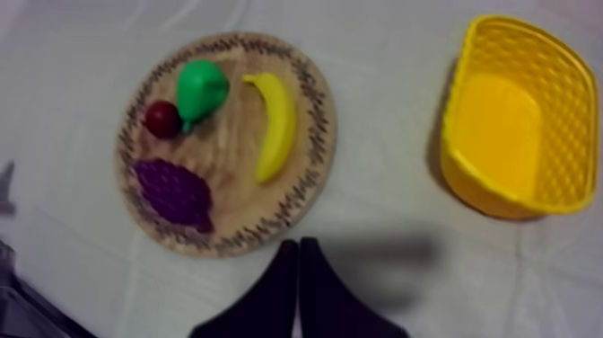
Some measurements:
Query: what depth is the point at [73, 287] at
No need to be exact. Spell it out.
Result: Thirty-nine centimetres.
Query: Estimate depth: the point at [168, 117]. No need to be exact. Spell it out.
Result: Forty-two centimetres.
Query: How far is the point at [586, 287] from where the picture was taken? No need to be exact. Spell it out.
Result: Thirty-three centimetres.
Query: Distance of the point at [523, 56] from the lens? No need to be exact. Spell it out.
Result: Thirty-seven centimetres.
